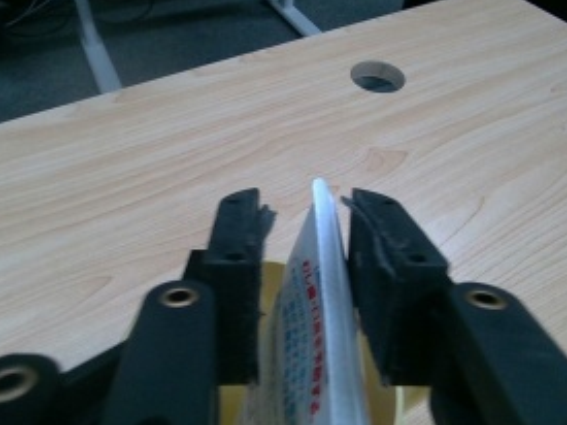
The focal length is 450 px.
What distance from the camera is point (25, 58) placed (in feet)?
4.865

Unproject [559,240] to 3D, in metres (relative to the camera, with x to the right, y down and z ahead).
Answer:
(0.181, 0.018, 0.302)

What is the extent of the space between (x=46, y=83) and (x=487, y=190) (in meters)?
1.476

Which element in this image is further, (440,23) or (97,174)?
(440,23)

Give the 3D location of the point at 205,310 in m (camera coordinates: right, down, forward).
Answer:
(-0.012, 0.015, 0.069)

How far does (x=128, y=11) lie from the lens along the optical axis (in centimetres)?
170.4

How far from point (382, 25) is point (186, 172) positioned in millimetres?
278

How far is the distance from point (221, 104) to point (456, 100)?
0.662ft

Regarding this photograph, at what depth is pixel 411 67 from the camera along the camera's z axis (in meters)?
0.418

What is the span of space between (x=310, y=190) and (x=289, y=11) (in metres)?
1.600

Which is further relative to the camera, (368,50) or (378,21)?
(378,21)

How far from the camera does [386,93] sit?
0.390m

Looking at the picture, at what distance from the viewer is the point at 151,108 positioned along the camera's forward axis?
1.181 ft

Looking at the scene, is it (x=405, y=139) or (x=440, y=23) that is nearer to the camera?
(x=405, y=139)

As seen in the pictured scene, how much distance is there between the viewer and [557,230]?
0.308 m

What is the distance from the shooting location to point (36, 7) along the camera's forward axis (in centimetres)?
162.1

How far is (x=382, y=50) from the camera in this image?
1.421ft

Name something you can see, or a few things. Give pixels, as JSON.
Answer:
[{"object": "white packet", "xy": [324, 335]}]
